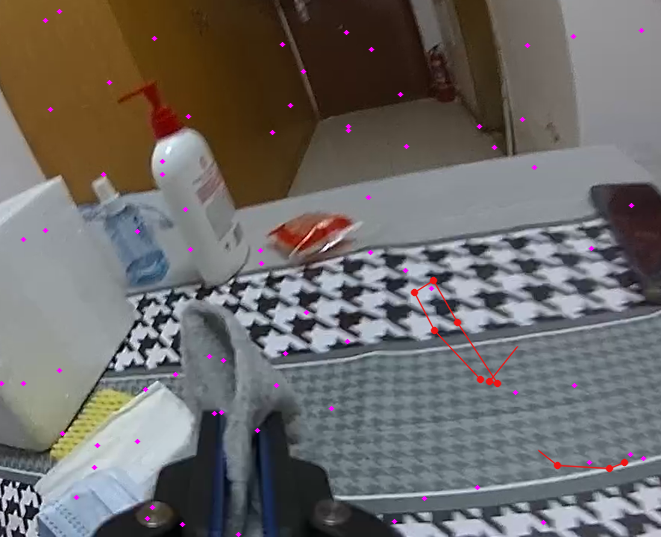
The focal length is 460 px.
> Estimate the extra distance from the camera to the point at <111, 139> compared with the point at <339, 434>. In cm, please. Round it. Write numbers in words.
one hundred seventeen centimetres
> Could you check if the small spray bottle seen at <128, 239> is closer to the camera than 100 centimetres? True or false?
true
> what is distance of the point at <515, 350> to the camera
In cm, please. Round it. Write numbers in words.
twenty-seven centimetres
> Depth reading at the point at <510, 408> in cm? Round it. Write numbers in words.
twenty-three centimetres
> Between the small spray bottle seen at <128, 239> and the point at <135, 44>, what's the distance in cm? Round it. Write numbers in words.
one hundred sixteen centimetres
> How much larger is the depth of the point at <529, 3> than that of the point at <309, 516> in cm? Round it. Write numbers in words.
one hundred eleven centimetres
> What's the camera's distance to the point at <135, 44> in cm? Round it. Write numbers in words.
one hundred twenty-seven centimetres
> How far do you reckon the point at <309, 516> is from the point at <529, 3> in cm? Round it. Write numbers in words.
one hundred fifty-eight centimetres
